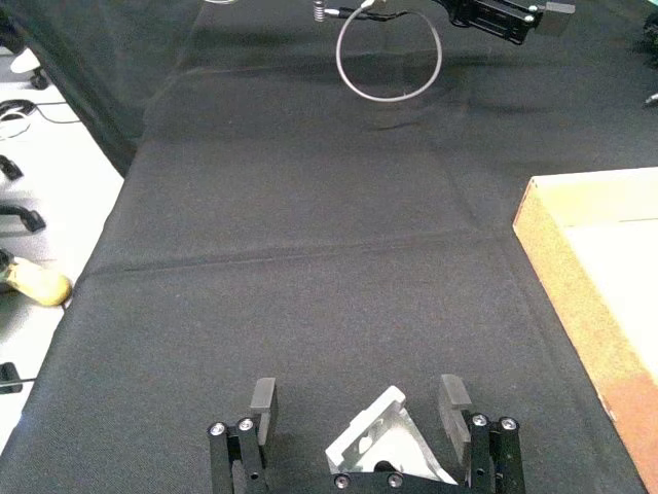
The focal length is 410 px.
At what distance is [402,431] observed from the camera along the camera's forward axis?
6.56 inches

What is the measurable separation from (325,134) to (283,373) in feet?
0.696

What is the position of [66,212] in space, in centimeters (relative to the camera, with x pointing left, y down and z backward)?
(88.3, -12.0, -135.4)

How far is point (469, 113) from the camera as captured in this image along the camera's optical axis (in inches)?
14.03

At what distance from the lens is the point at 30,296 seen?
1.099m

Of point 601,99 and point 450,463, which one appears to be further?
point 601,99

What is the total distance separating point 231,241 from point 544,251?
7.42 inches

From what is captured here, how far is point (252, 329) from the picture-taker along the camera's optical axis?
0.220 metres

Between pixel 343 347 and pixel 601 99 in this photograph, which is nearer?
pixel 343 347

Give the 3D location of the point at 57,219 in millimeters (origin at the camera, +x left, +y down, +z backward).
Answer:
(902, -94, -1335)

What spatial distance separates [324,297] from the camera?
0.233 m

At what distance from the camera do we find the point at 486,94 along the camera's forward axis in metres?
0.377

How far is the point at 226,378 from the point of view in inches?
7.98

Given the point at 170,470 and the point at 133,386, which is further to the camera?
the point at 133,386

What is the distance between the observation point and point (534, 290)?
230 mm

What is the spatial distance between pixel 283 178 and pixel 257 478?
0.730ft

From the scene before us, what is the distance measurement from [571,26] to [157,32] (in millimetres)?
768

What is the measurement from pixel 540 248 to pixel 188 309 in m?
0.204

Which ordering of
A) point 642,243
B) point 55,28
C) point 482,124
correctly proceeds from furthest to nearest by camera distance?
1. point 55,28
2. point 482,124
3. point 642,243

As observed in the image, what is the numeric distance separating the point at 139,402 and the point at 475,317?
0.584 feet

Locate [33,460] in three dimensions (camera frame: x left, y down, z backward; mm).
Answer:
(132, 95, -180)

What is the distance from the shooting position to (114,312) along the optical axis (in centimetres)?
23.1

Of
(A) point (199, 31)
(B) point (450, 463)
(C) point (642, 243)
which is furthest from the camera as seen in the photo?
(A) point (199, 31)
